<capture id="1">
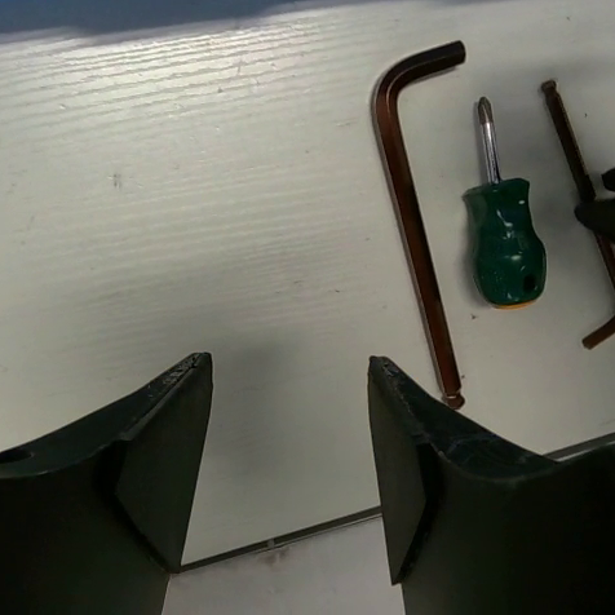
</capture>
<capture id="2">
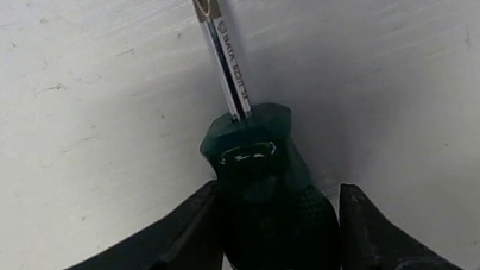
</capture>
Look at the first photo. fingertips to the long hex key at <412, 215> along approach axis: 105 mm.
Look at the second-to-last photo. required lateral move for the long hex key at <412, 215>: Right.
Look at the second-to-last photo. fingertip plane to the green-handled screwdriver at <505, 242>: 90 mm.
